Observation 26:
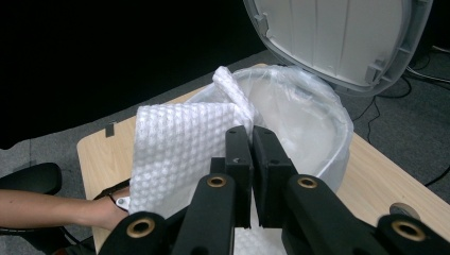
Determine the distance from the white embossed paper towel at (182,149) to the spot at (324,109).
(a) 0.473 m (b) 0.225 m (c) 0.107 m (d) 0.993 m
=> (b) 0.225 m
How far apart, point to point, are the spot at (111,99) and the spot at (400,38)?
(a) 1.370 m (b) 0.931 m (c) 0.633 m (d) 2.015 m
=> (a) 1.370 m
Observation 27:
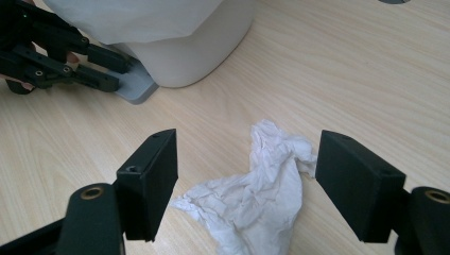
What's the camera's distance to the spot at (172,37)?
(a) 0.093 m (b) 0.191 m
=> (b) 0.191 m
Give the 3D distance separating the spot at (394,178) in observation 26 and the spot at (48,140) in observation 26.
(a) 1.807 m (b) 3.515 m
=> (a) 1.807 m
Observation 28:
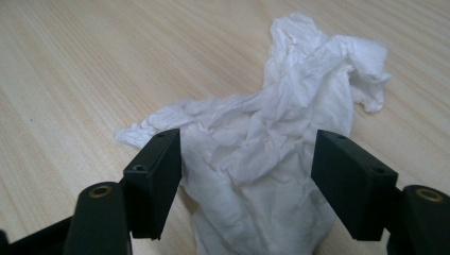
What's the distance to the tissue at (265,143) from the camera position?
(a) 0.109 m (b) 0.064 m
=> (a) 0.109 m
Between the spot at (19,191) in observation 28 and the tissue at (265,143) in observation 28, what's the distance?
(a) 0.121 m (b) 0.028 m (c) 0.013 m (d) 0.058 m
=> (a) 0.121 m
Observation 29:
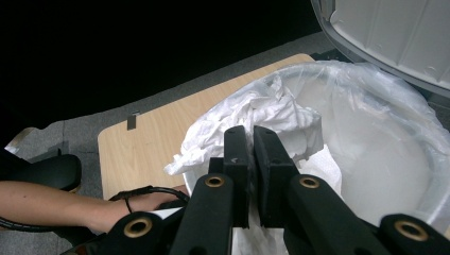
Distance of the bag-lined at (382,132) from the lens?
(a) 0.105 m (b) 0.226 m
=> (b) 0.226 m
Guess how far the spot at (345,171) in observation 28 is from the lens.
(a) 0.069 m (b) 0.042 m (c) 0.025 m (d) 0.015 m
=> (a) 0.069 m
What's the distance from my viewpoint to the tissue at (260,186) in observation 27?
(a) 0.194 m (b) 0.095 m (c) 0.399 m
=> (a) 0.194 m
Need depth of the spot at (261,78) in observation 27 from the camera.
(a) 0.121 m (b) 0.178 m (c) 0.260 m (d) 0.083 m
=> (c) 0.260 m
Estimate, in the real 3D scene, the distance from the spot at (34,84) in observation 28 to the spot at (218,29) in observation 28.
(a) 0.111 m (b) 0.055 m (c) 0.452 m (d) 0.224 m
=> (a) 0.111 m
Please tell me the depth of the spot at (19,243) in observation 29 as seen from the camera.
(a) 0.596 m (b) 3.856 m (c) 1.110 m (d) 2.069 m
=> (c) 1.110 m
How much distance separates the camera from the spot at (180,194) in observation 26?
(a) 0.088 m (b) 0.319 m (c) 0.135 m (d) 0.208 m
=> (c) 0.135 m
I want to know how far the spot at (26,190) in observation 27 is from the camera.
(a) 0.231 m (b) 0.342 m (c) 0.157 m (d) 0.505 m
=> (a) 0.231 m
